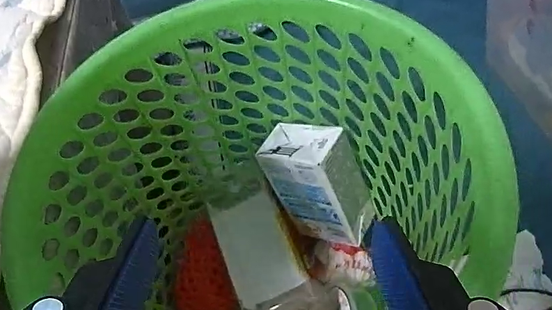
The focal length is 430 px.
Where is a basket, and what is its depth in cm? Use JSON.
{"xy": [498, 167], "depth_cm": 17.4}
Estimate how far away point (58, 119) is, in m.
0.244
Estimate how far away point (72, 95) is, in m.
0.252
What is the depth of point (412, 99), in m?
0.253
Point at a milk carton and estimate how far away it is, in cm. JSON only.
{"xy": [314, 185], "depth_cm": 32.4}
